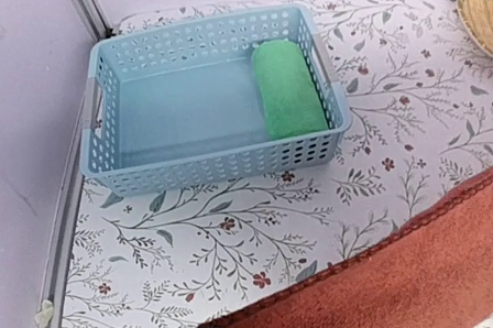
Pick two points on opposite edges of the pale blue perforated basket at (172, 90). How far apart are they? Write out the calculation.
Actual size ≈ 28.8 cm
Edges: (84, 120), (331, 79)
Apparent size = √((331 − 84)² + (120 − 79)²) = 250 px
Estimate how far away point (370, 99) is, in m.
0.464
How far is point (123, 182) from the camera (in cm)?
41.4
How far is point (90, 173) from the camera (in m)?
0.390
